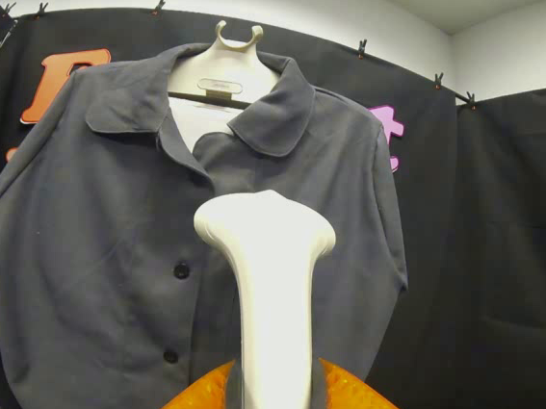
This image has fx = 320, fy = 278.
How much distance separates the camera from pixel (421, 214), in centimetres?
107.1cm.
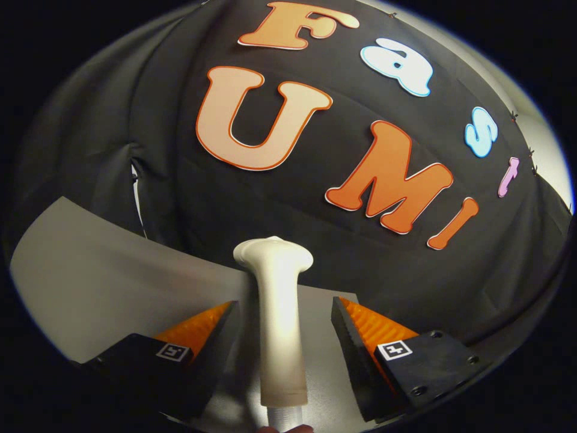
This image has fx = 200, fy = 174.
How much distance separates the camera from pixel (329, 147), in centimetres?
43.0cm.
